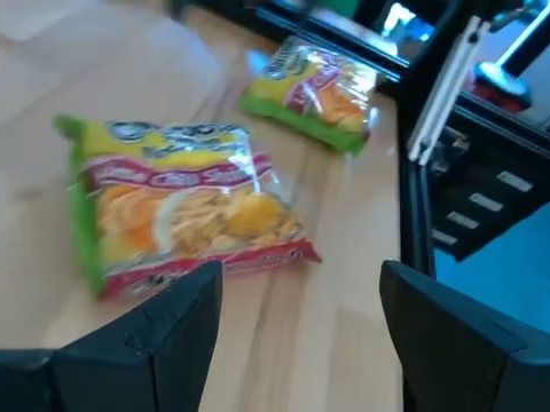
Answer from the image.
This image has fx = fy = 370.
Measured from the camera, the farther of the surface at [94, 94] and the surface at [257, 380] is the surface at [94, 94].
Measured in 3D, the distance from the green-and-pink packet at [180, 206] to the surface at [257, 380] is 10 cm.
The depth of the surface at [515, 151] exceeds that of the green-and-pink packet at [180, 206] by 26 cm.
